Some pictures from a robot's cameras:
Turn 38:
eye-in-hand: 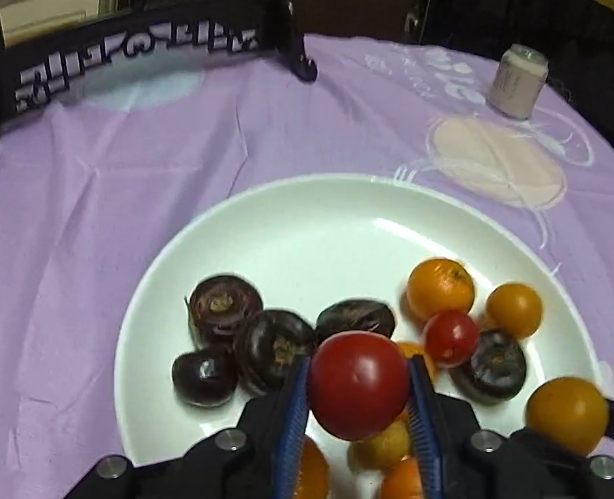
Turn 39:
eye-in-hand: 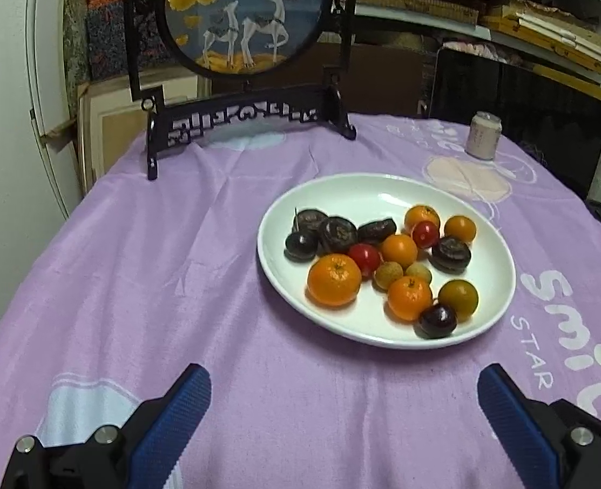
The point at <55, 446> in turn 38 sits 6.2 inches from the camera.
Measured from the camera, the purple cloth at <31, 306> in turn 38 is 8.2 inches away.
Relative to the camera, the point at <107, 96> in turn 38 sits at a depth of 15.4 inches.
